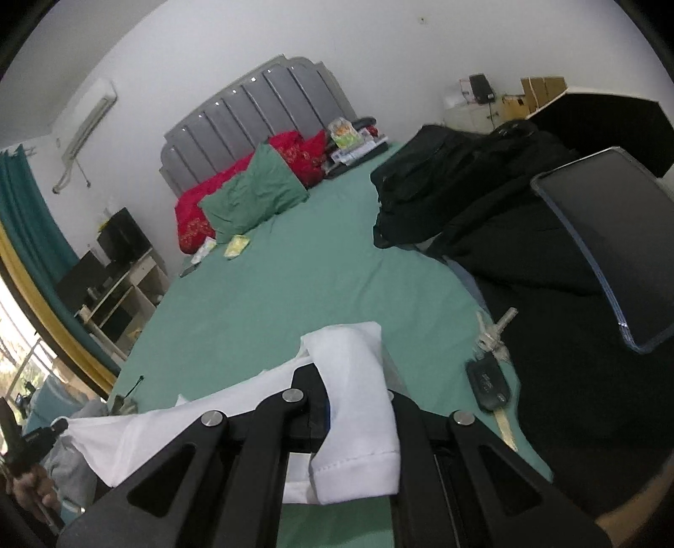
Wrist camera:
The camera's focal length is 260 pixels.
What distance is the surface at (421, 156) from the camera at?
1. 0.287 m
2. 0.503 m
2.
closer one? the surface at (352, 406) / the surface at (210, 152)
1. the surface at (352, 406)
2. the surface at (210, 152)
1.
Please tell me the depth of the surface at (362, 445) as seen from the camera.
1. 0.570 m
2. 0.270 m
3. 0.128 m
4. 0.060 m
4.
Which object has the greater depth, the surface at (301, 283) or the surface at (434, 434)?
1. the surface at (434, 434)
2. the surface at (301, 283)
2.
